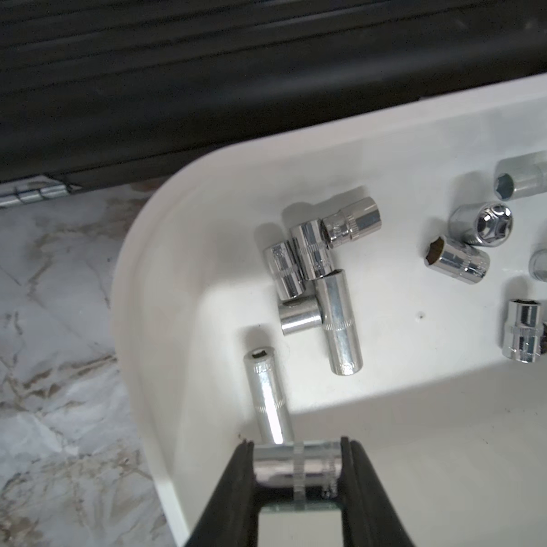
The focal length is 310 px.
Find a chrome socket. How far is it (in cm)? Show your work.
Position in the image: (461, 260)
Endpoints: (429, 248), (487, 271)
Size in the image = sqrt((487 - 429)^2 + (271 - 248)^2) = 62 px
True size ≈ 2.9 cm
Depth = focal length * true size / size in the image = 310 * 2.9 / 62 = 14.5 cm
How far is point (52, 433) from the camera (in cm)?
16.0
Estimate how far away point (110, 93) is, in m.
0.084
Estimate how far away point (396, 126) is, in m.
0.087
